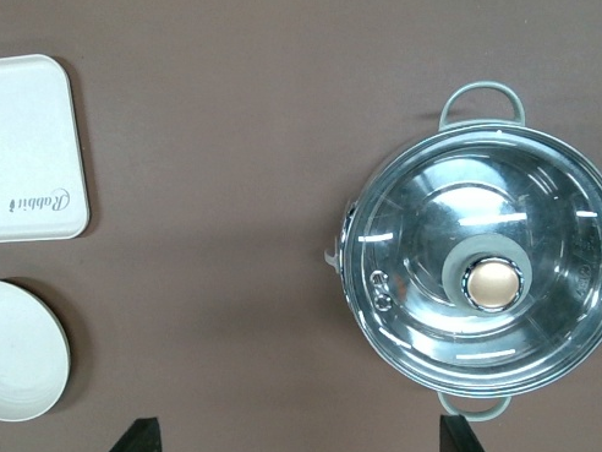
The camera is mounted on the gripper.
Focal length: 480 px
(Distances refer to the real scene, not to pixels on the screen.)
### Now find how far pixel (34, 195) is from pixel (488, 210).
54.8 centimeters

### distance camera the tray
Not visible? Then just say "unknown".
61.8 centimeters

